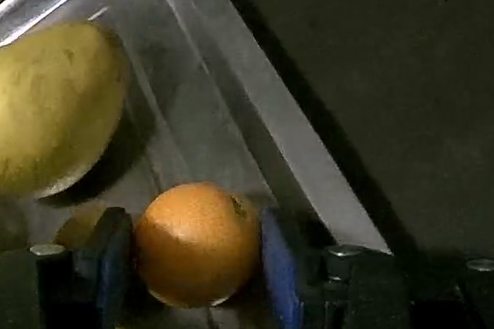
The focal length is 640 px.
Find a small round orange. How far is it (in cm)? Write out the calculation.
Location: (198, 243)
Endpoints: (194, 183), (202, 307)
Span in pixels = sqrt((202 - 194)^2 + (307 - 183)^2) = 124 px
Actual span ≈ 2.9 cm
Distance = focal length * actual span / span in pixels = 640 * 2.9 / 124 = 15.0 cm
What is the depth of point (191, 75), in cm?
22.7
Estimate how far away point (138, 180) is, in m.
0.21
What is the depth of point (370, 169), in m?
0.18
